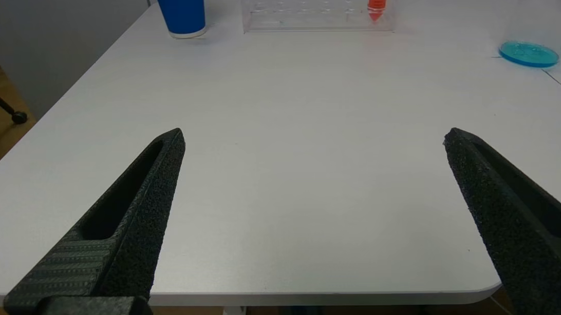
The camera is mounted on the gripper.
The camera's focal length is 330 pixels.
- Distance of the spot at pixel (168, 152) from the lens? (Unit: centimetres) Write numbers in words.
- Eleven centimetres
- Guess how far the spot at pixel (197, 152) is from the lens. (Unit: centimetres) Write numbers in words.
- Thirty-two centimetres
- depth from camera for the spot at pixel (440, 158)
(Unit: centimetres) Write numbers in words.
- Thirty centimetres
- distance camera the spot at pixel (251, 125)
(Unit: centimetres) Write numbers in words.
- Thirty-five centimetres
